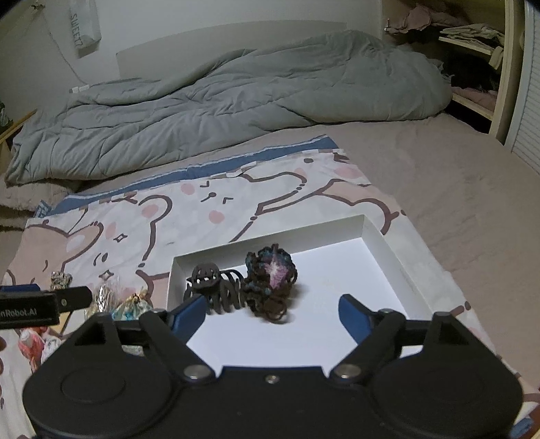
Depth estimate for pixel (223,325), please.
=> Around 32.3 cm
What's the distance to pixel (262,149) from the camera position?
=> Around 70.6 cm
Quick one: depth of pixel (170,242)?
=> Around 46.1 cm
Give me the depth of pixel (176,85).
=> Around 91.1 cm
How far is pixel (125,40) from me, looking through this camera?
=> Around 84.8 cm
